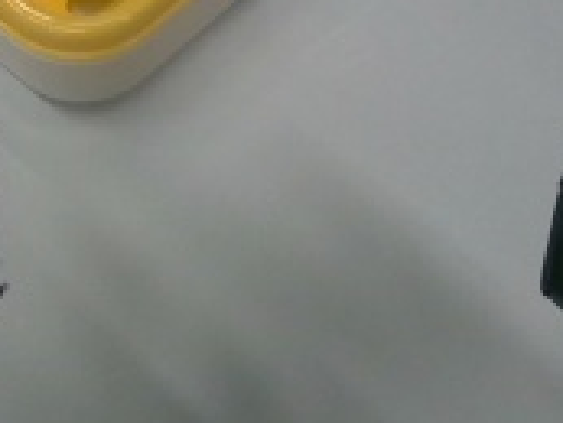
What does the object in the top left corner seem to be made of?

It seems to be made of plastic.

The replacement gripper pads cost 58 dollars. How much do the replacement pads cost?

They cost 58 dollars.

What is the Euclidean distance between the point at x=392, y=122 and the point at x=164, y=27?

About 7 cm

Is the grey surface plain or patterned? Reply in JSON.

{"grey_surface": "plain"}

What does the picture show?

A mostly bare grey surface with soft shadows, part of a yellow and white object at the top left, and dark shapes at the left and right edges.

